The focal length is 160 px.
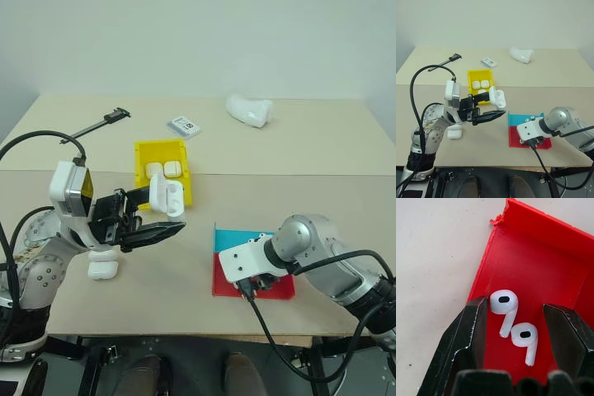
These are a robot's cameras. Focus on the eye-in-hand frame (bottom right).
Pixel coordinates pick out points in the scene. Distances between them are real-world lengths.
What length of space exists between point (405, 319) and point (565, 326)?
0.10 m

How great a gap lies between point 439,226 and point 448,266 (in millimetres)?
27

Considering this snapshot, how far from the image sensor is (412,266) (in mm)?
110

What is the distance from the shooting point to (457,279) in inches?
4.34

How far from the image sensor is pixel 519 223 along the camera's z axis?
93 millimetres

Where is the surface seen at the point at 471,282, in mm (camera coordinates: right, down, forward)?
(-16, -10, 110)

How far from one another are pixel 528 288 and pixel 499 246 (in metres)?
0.03

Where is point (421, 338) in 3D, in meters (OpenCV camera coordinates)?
(-0.050, 0.029, 0.114)

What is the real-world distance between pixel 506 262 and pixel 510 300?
2.5cm

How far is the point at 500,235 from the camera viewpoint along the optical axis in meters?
0.11

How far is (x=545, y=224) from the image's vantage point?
8.1cm

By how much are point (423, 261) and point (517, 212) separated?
0.223ft

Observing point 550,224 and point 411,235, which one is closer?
point 550,224

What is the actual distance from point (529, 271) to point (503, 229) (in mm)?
33

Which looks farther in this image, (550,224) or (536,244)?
(536,244)

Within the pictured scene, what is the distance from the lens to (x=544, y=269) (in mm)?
107

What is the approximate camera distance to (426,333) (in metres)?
0.11

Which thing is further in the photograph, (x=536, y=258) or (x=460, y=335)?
(x=536, y=258)

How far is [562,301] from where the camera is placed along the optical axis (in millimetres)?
110

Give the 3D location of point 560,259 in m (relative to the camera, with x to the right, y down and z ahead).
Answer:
(0.045, -0.025, 0.107)

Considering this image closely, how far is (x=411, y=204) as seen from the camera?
0.349 ft
